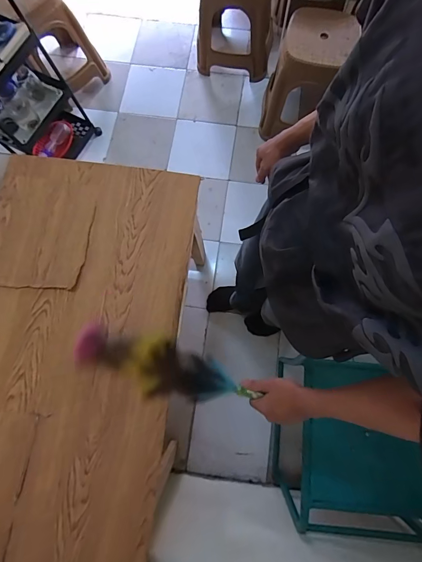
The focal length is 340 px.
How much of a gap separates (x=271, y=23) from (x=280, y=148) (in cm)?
137.8

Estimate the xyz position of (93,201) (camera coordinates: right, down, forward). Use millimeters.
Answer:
(-276, -205, 809)

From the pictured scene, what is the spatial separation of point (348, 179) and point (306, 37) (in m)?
1.150

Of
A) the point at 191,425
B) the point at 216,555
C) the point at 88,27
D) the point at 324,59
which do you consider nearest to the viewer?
the point at 216,555

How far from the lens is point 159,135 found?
162.2 centimetres

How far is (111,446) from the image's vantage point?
28.18 inches

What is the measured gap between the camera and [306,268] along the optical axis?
0.434 metres

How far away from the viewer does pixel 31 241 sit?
80.4 cm

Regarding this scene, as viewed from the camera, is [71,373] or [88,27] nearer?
[71,373]

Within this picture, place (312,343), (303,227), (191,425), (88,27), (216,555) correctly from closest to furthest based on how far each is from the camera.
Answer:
1. (303,227)
2. (312,343)
3. (216,555)
4. (191,425)
5. (88,27)

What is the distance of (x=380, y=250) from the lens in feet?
0.856

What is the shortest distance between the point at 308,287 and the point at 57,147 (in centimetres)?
148.7

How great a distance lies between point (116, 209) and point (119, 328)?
274mm

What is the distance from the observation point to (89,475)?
0.700m

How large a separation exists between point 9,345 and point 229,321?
818mm

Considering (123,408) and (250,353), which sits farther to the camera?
(250,353)

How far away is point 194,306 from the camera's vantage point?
1.436m

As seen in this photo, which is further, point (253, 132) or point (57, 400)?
point (253, 132)

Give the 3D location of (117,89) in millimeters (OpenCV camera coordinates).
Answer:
(-479, -1026, 1678)

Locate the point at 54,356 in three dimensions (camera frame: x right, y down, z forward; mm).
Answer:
(-321, 143, 750)

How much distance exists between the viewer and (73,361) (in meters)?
0.746

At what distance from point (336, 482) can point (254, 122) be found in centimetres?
143.2

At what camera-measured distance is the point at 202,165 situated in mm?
1535
